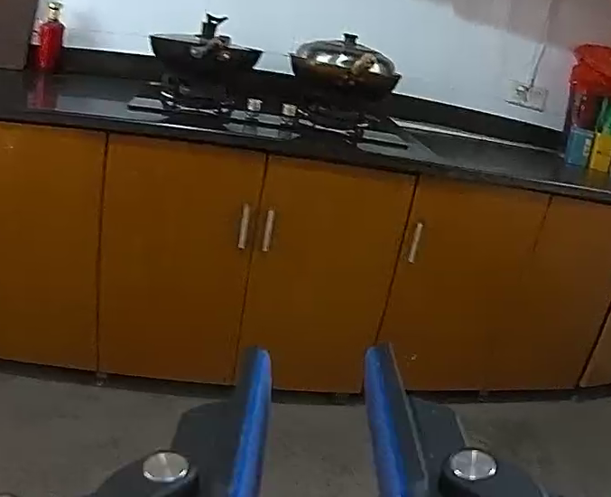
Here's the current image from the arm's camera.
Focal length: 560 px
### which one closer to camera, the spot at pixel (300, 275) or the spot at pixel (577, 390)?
The spot at pixel (300, 275)

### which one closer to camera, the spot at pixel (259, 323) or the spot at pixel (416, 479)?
The spot at pixel (416, 479)

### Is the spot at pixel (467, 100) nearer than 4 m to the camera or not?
Yes

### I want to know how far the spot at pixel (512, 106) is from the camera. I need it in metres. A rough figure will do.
Around 1.9 m

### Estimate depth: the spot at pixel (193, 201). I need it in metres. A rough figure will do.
Around 1.3 m

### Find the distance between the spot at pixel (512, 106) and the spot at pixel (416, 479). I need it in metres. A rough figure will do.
Around 2.0 m

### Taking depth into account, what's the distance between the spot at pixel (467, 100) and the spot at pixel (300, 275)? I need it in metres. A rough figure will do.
Around 1.0 m

